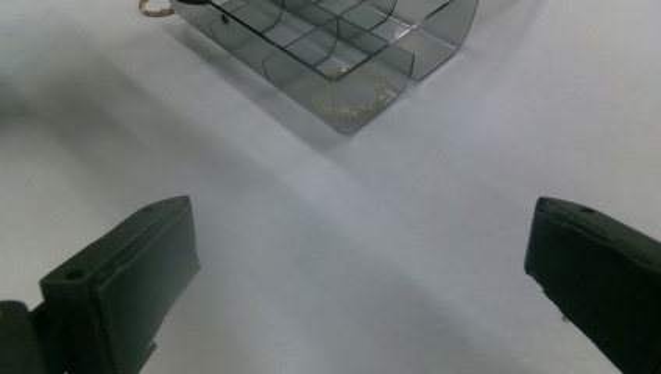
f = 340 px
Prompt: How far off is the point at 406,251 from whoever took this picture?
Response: around 15.2 cm

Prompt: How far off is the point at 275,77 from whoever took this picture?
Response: around 20.2 cm

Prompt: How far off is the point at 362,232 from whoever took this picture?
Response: around 15.9 cm

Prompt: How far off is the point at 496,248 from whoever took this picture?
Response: around 15.0 cm

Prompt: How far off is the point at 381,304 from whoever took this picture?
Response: around 14.1 cm

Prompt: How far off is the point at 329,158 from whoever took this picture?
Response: around 18.4 cm

